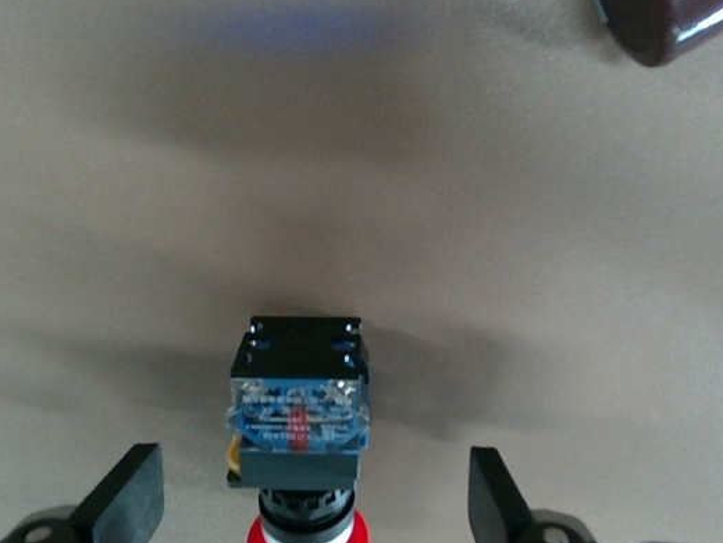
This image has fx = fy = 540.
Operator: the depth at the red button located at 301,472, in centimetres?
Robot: 14.5 centimetres
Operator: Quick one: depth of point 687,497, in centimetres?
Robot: 19.2 centimetres
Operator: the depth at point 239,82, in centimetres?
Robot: 12.7 centimetres
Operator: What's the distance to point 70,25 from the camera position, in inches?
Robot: 4.8 inches
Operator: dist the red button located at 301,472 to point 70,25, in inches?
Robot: 4.9 inches
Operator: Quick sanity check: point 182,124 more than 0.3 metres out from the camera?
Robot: no
